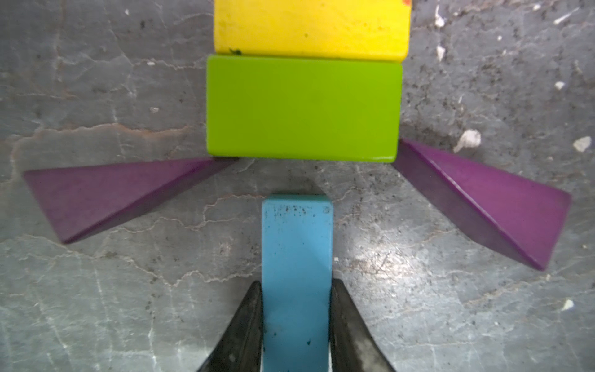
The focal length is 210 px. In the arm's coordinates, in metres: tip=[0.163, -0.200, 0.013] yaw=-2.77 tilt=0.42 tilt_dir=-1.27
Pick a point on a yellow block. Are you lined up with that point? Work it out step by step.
Yellow block: pixel (327, 28)
Spot straight below the gripper: (297, 295)
Gap right in the image ~ 0.009 m
Gap up in the image ~ 0.094 m
Image right, in the arm's axes = (cos(yaw), sin(yaw)) = (cos(-2.77), sin(-2.77)) = (-0.932, -0.363)
Image up, in the arm's axes = (-sin(yaw), cos(yaw)) = (0.363, -0.932)
Move = gap right * image right + gap up * image up = 0.009 * (-0.932, -0.363) + 0.094 * (0.363, -0.932) = (0.026, -0.091) m
Target = tip + move = (0.163, -0.200) + (0.026, -0.091) = (0.189, -0.291) m
Distance to move = sqrt(0.026**2 + (-0.091)**2) = 0.095 m
Lined up (within 0.02 m)? 0.095 >= 0.02, so no
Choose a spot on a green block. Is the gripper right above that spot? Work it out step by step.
Green block: pixel (288, 107)
Spot straight below the gripper: (297, 295)
Gap right in the image ~ -0.003 m
Gap up in the image ~ 0.072 m
Image right, in the arm's axes = (cos(yaw), sin(yaw)) = (cos(-2.77), sin(-2.77)) = (-0.932, -0.363)
Image up, in the arm's axes = (-sin(yaw), cos(yaw)) = (0.363, -0.932)
Move = gap right * image right + gap up * image up = -0.003 * (-0.932, -0.363) + 0.072 * (0.363, -0.932) = (0.029, -0.066) m
Target = tip + move = (0.163, -0.200) + (0.029, -0.066) = (0.192, -0.266) m
Distance to move = sqrt(0.029**2 + (-0.066)**2) = 0.072 m
Lined up (within 0.02 m)? 0.072 >= 0.02, so no
